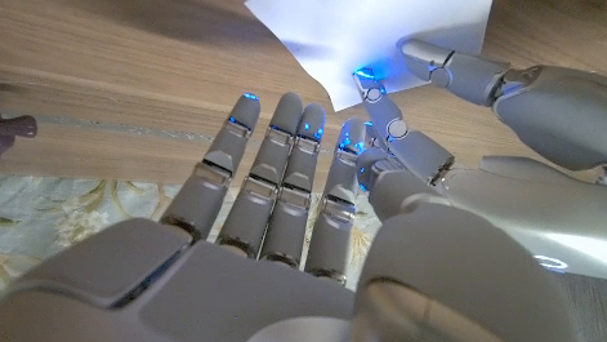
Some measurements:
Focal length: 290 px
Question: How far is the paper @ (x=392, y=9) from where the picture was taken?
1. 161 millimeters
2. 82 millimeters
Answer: 1

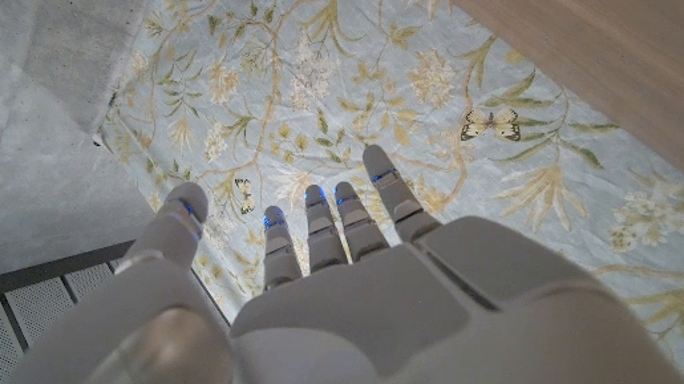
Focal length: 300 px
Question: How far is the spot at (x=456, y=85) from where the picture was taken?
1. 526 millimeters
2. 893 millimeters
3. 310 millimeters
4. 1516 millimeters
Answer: 1

